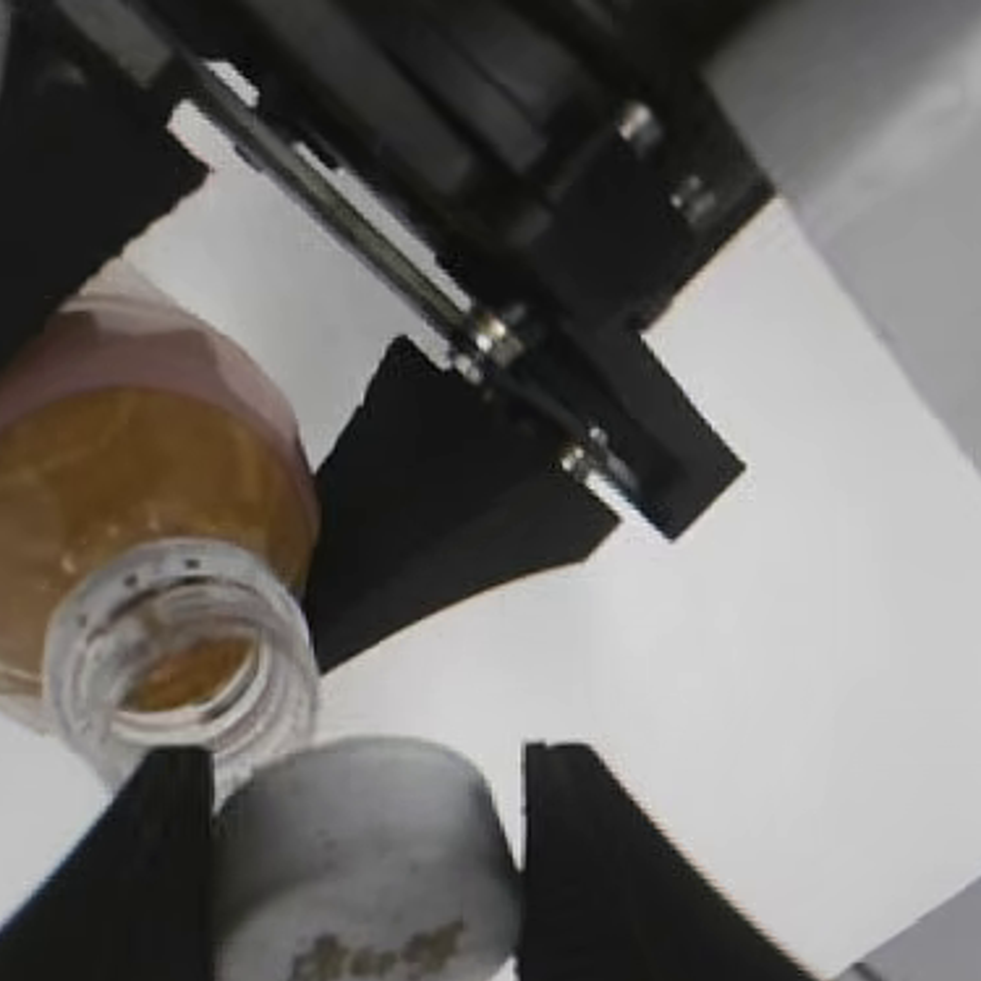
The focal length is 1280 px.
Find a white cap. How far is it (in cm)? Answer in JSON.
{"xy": [367, 893], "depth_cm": 10.5}
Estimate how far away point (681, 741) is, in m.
0.45
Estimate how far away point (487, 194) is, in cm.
14.0
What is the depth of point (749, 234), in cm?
38.3
